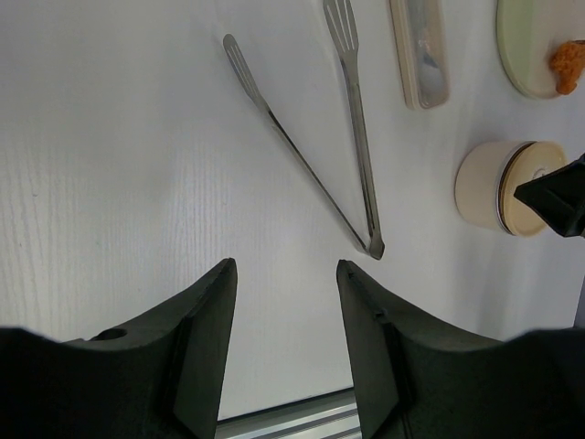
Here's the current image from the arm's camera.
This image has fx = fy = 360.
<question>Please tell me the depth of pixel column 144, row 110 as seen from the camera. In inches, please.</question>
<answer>11.3 inches</answer>
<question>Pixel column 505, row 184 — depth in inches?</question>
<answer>15.6 inches</answer>
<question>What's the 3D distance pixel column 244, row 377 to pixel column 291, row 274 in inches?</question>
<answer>4.7 inches</answer>
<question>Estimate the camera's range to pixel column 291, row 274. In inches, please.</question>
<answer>14.8 inches</answer>
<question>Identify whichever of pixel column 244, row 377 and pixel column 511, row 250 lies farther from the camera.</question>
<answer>pixel column 511, row 250</answer>
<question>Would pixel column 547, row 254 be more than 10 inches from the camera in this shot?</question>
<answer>yes</answer>
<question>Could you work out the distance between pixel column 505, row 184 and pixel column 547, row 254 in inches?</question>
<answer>11.2 inches</answer>
